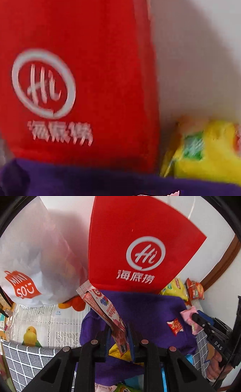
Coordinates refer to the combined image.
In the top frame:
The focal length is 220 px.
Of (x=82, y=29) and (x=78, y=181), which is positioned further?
(x=78, y=181)

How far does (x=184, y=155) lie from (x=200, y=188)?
0.154ft

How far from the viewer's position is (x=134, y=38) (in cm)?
17.3

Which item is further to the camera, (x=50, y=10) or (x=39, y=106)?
(x=39, y=106)

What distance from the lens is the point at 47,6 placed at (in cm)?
17.7

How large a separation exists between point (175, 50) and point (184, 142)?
12.4 cm

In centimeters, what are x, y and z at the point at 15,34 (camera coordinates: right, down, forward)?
(-10.5, -7.1, 20.1)

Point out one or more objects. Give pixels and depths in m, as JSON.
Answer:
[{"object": "yellow chip bag", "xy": [233, 159], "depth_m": 0.245}, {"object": "red paper bag", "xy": [69, 69], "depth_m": 0.209}]

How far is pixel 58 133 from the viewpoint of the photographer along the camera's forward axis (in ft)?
0.863

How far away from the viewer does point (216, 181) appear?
0.235m

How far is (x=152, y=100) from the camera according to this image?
25.6cm

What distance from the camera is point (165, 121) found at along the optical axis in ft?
1.131

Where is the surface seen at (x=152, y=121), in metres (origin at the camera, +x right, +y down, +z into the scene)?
(0.037, 0.027, 0.251)

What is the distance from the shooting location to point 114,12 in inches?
6.50

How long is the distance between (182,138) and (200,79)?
0.293 ft

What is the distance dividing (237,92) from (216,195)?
158 mm

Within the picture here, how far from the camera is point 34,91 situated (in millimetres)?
237
